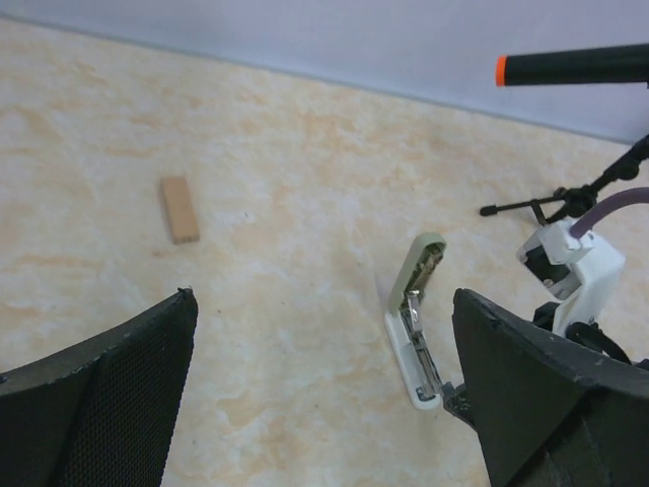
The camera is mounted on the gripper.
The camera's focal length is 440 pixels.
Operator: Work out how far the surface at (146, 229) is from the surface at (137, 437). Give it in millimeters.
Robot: 376mm.
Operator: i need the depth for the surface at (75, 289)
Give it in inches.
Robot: 15.5in.
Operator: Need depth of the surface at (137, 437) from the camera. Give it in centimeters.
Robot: 9.9cm.
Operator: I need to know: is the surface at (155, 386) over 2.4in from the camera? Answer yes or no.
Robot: Yes.
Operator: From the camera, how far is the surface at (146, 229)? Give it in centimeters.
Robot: 44.4cm.
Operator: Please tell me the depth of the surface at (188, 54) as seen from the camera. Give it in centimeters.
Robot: 61.8cm.
